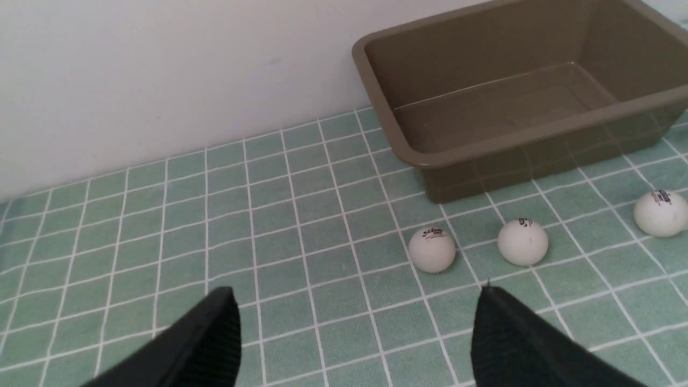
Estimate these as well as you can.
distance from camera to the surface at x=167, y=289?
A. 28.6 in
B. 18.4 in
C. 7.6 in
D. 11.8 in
B
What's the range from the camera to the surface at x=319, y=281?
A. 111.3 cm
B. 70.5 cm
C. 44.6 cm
C
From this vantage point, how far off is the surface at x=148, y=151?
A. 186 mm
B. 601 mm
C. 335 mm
B
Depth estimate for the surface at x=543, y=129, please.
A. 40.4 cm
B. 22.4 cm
A
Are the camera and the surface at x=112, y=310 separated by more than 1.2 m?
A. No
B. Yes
A
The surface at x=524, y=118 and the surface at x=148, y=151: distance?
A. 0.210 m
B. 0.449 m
B
